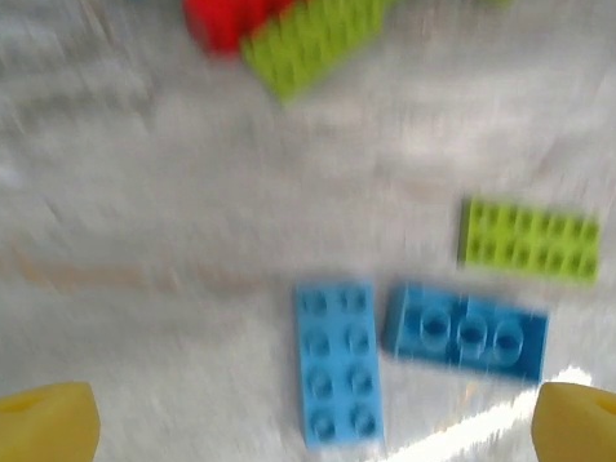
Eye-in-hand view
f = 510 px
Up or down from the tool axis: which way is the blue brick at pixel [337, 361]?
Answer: It's down.
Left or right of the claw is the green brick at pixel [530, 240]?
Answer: Right, no doubt.
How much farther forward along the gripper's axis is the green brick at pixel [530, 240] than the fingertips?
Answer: Approx. 14 cm.
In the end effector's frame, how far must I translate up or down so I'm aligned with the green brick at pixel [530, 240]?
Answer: It's 4 cm down.
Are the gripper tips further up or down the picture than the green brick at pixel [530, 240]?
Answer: In the picture, the gripper tips appear further down.
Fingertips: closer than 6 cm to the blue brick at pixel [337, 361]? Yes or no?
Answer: No
